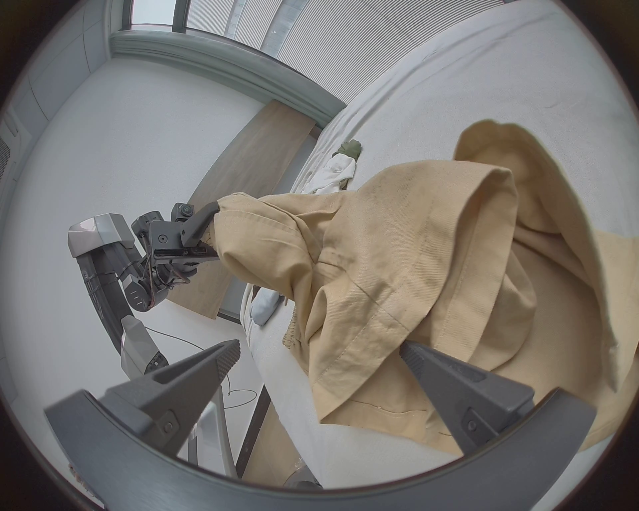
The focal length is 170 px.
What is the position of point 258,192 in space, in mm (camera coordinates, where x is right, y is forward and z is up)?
(-346, 920, 362)

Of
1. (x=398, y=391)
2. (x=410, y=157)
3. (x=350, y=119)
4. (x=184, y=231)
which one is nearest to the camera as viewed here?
(x=398, y=391)

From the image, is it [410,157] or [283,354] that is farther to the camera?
[283,354]

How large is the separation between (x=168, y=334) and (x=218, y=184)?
86.5cm

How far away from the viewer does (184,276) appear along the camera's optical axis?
0.203 m

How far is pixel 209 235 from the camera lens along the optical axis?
0.551 feet

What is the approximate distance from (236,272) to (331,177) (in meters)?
0.322

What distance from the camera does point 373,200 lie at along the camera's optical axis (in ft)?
0.368

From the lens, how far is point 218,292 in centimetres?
79.0

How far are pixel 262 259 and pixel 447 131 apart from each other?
0.286 m

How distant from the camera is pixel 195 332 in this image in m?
0.774

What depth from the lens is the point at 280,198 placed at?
0.181 meters

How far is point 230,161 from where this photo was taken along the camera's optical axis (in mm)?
863

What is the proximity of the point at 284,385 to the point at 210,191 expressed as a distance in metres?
0.957

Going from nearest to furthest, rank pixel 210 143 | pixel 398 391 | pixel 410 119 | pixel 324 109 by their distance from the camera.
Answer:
pixel 398 391 < pixel 410 119 < pixel 210 143 < pixel 324 109

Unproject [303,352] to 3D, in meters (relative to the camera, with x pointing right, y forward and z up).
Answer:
(-0.021, 0.222, -0.135)

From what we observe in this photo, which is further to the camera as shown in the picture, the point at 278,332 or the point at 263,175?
the point at 263,175

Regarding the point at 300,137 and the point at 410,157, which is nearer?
the point at 410,157

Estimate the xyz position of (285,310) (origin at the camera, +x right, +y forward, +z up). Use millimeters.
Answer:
(-74, 371, -120)

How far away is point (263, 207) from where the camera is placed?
158 mm

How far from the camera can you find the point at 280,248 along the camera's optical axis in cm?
14.2

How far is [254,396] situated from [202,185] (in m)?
1.329

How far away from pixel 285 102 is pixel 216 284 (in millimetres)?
1317
